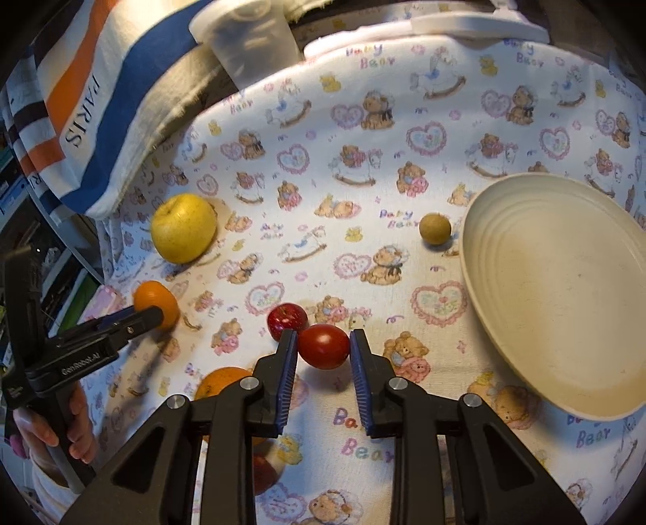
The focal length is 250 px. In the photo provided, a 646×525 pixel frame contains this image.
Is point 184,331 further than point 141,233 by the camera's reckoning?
No

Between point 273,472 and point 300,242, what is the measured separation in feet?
0.618

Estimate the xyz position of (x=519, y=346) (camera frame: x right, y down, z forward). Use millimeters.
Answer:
(105, 40, 98)

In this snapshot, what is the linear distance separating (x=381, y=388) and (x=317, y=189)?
217mm

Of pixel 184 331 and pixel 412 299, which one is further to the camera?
pixel 184 331

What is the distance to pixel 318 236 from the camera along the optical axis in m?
0.224

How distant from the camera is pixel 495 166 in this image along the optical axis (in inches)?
6.76

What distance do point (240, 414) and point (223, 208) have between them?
29.5 cm

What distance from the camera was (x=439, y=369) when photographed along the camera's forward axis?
0.377 feet

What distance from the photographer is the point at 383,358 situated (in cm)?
9.7

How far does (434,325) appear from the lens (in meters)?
0.133

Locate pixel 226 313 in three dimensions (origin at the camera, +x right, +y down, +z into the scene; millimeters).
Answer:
(-83, 35, 200)

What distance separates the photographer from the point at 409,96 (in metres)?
0.154

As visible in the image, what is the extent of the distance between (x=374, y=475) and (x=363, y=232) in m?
0.178

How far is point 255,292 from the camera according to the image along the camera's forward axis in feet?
0.668

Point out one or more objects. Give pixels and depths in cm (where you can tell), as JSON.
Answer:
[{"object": "small red tomato", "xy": [324, 346], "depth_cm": 11.3}, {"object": "cream plate", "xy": [565, 291]}, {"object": "small red apple-like fruit", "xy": [286, 317], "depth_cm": 15.0}, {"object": "plastic cup", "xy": [250, 36]}, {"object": "striped tote bag", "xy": [81, 120]}]

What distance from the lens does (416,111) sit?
164 millimetres

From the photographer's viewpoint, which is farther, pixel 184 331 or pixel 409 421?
pixel 184 331
